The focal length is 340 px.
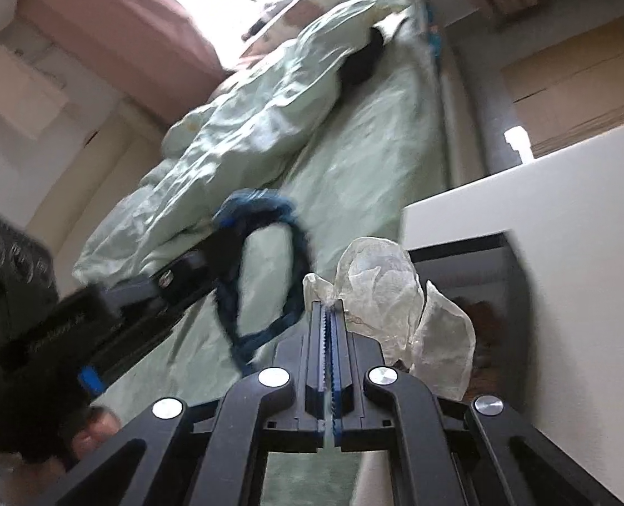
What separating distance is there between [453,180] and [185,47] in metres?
1.687

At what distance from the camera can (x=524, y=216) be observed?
23.1 cm

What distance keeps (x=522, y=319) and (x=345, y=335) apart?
138 millimetres

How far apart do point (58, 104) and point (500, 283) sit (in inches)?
106.30

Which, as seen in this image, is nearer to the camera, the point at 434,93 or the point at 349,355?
the point at 349,355

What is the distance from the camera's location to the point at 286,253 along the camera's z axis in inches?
18.75

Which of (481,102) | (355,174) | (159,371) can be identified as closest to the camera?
(355,174)

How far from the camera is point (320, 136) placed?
62.2cm

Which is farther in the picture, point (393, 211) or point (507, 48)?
point (507, 48)

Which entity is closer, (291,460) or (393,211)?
(291,460)

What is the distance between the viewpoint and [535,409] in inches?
6.19

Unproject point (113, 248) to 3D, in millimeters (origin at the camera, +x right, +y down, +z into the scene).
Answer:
(-767, -4, 1159)

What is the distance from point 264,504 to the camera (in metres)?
0.255

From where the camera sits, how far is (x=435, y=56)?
2.583ft

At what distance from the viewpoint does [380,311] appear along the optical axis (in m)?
0.134

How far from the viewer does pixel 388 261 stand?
0.147 metres

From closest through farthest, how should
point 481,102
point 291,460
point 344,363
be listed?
1. point 344,363
2. point 291,460
3. point 481,102

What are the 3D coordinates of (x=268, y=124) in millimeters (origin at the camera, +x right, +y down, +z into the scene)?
(-93, -270, 682)

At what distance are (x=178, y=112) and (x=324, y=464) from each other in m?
2.256

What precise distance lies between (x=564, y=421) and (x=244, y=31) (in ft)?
8.434

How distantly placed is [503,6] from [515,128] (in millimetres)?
724

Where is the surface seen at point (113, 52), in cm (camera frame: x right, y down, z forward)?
(-128.7, -123.5, 161.8)

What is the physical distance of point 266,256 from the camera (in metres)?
0.516
